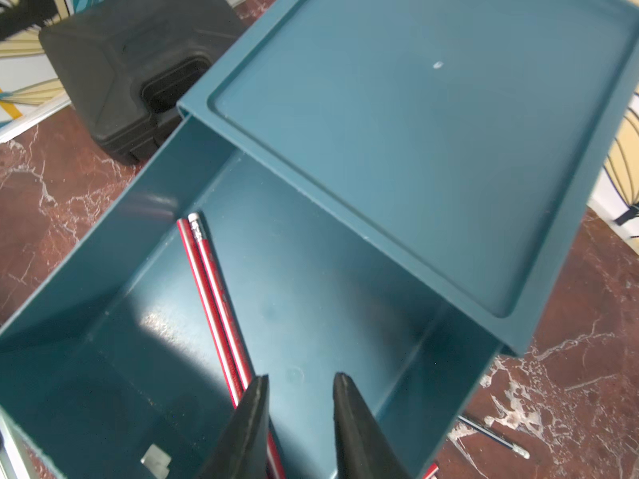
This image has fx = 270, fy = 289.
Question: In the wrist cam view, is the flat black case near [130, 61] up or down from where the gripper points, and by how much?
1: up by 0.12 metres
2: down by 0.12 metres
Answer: 1

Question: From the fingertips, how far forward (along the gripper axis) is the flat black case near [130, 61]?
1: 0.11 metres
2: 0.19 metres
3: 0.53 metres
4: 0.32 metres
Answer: 4

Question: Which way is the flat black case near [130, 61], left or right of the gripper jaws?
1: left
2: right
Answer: 1

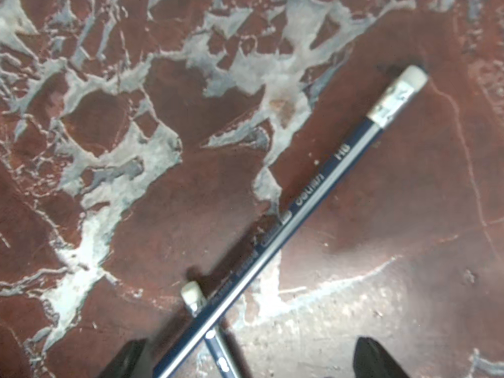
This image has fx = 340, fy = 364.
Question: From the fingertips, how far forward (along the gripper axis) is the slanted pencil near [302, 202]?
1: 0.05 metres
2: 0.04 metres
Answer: 2

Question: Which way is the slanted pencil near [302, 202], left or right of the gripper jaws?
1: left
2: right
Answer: 2

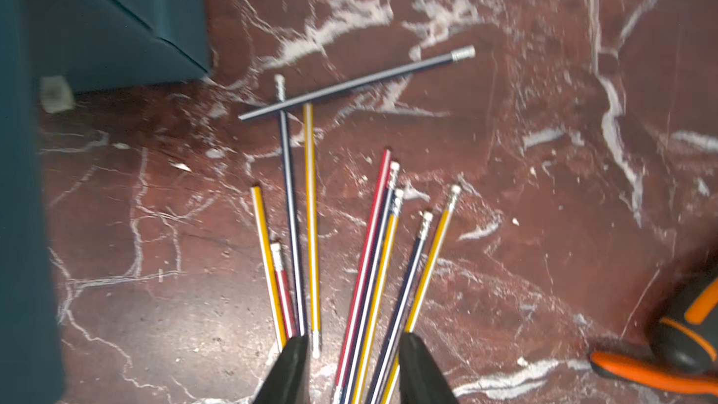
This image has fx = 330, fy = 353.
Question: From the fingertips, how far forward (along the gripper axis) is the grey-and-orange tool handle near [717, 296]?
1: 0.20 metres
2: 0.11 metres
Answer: 2

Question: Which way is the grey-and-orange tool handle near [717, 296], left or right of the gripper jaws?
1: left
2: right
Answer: 2

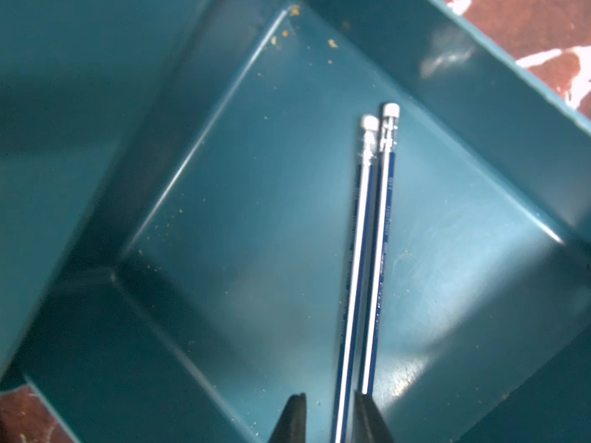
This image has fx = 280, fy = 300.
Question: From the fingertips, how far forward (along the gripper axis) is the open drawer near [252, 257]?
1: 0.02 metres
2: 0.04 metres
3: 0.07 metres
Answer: 3

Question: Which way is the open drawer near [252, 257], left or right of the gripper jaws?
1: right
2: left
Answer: 2

